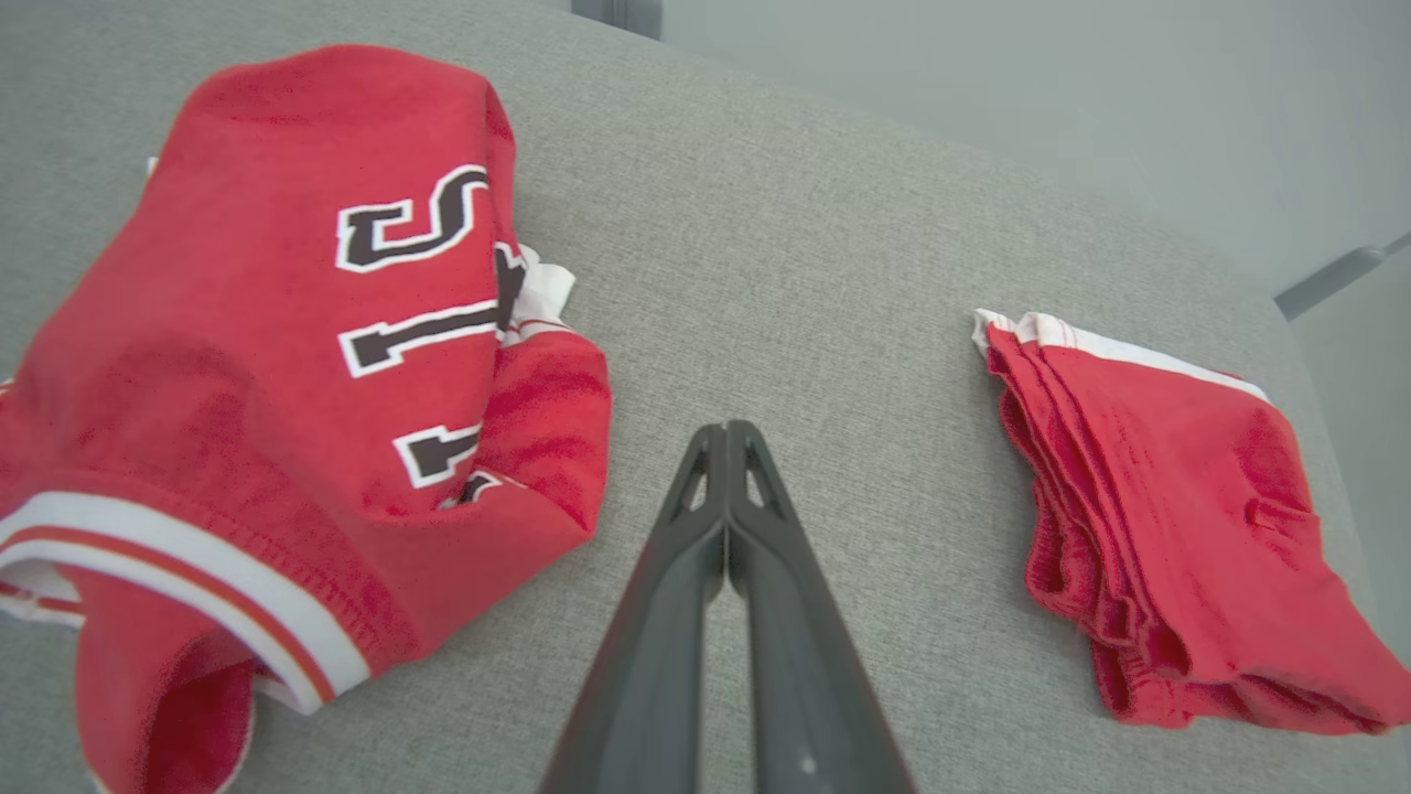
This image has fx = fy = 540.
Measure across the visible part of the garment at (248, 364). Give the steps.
True size ≈ 14.9 cm
Edges: (141, 197), (432, 650)
Apparent size = √((432 − 141)² + (650 − 197)²) = 538 px
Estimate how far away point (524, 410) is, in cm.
17.3
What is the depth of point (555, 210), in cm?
25.1
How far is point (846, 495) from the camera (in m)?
0.22
